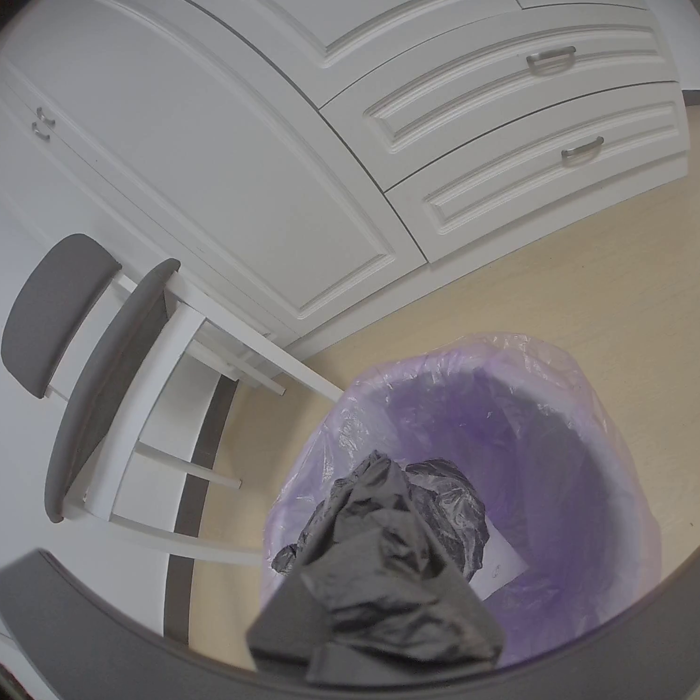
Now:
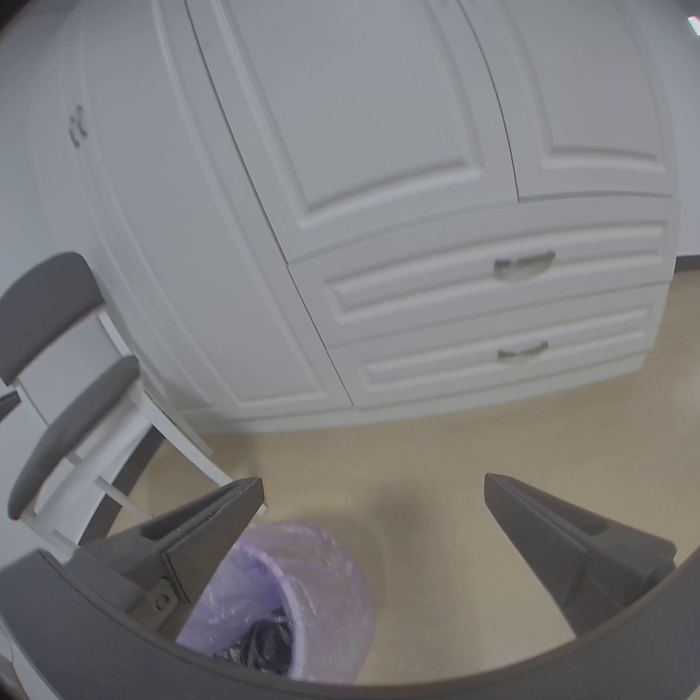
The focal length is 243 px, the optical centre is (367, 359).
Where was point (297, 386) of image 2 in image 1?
[360, 259]
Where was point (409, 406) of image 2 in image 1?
[486, 246]
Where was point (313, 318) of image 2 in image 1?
[361, 159]
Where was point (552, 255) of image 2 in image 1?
[573, 49]
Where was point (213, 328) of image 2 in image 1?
[248, 228]
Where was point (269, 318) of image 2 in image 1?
[310, 181]
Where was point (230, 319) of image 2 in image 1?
[266, 203]
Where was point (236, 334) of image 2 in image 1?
[276, 220]
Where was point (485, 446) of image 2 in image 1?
[583, 259]
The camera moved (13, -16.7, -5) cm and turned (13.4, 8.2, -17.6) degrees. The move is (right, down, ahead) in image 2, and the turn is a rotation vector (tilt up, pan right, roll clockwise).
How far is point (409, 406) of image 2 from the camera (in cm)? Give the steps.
Match in image 1: (486, 246)
Lens distortion: too large to triangulate
Depth by eye ≈ 58.9 cm
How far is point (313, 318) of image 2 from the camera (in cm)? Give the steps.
Match in image 1: (361, 159)
Lens distortion: too large to triangulate
Depth by eye ≈ 46.2 cm
